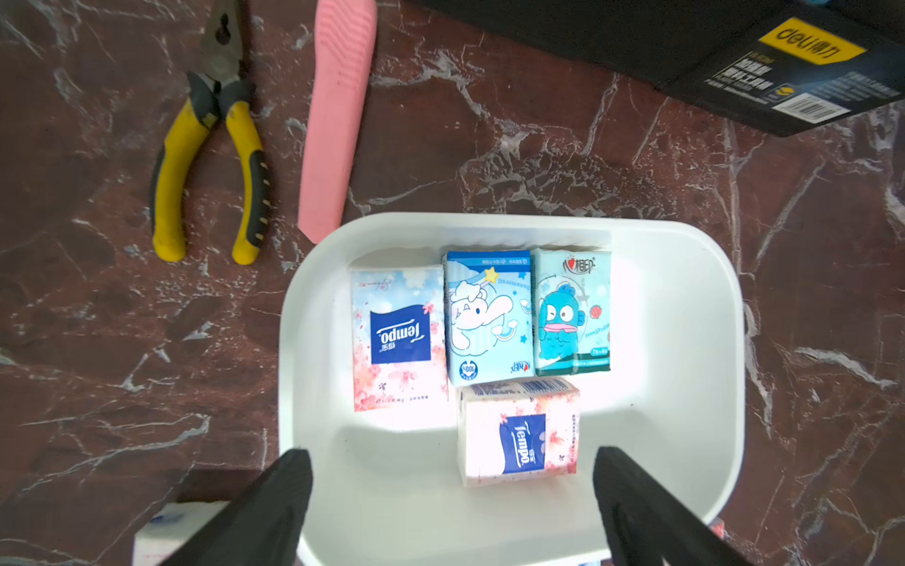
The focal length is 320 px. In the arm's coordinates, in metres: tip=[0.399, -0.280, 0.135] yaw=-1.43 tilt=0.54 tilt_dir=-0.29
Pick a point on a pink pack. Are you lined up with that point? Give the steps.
Pink pack: pixel (400, 337)
Spot straight below the gripper: (415, 380)
Offset right in the picture ≈ -0.008 m
Offset up in the picture ≈ 0.023 m
Picture right, in the arm's axes = (cos(yaw), sin(yaw)) = (cos(-1.43), sin(-1.43)) = (0.140, -0.990)
Picture up, in the arm's axes = (-sin(yaw), cos(yaw)) = (0.990, 0.140)
Move = offset right * picture right + offset up * picture up = -0.008 * (0.140, -0.990) + 0.023 * (0.990, 0.140) = (0.022, 0.011) m
Goal = tip + move = (0.399, -0.280) + (0.022, 0.011) = (0.421, -0.269) m
Length of the move = sqrt(0.022^2 + 0.011^2) = 0.025 m
Lined up (within 0.02 m)? 0.025 >= 0.02, so no
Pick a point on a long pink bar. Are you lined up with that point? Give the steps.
Long pink bar: pixel (337, 121)
Spot straight below the gripper: (415, 380)
Offset right in the picture ≈ -0.044 m
Offset up in the picture ≈ 0.142 m
Picture right, in the arm's axes = (cos(yaw), sin(yaw)) = (cos(-1.43), sin(-1.43)) = (0.140, -0.990)
Picture up, in the arm's axes = (-sin(yaw), cos(yaw)) = (0.990, 0.140)
Move = offset right * picture right + offset up * picture up = -0.044 * (0.140, -0.990) + 0.142 * (0.990, 0.140) = (0.134, 0.063) m
Goal = tip + move = (0.399, -0.280) + (0.134, 0.063) = (0.533, -0.217) m
Length of the move = sqrt(0.134^2 + 0.063^2) = 0.148 m
Lined up (within 0.02 m)? 0.148 >= 0.02, so no
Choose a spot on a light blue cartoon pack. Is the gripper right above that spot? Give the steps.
Light blue cartoon pack: pixel (488, 319)
Spot straight below the gripper: (415, 380)
Offset right in the picture ≈ 0.043 m
Offset up in the picture ≈ 0.031 m
Picture right, in the arm's axes = (cos(yaw), sin(yaw)) = (cos(-1.43), sin(-1.43)) = (0.140, -0.990)
Picture up, in the arm's axes = (-sin(yaw), cos(yaw)) = (0.990, 0.140)
Move = offset right * picture right + offset up * picture up = 0.043 * (0.140, -0.990) + 0.031 * (0.990, 0.140) = (0.037, -0.038) m
Goal = tip + move = (0.399, -0.280) + (0.037, -0.038) = (0.436, -0.318) m
Length of the move = sqrt(0.037^2 + (-0.038)^2) = 0.053 m
Lined up (within 0.02 m)? 0.053 >= 0.02, so no
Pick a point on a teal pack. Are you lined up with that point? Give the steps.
Teal pack: pixel (574, 312)
Spot straight below the gripper: (415, 380)
Offset right in the picture ≈ 0.099 m
Offset up in the picture ≈ 0.034 m
Picture right, in the arm's axes = (cos(yaw), sin(yaw)) = (cos(-1.43), sin(-1.43)) = (0.140, -0.990)
Picture up, in the arm's axes = (-sin(yaw), cos(yaw)) = (0.990, 0.140)
Move = offset right * picture right + offset up * picture up = 0.099 * (0.140, -0.990) + 0.034 * (0.990, 0.140) = (0.048, -0.093) m
Goal = tip + move = (0.399, -0.280) + (0.048, -0.093) = (0.447, -0.373) m
Length of the move = sqrt(0.048^2 + (-0.093)^2) = 0.105 m
Lined up (within 0.02 m)? 0.105 >= 0.02, so no
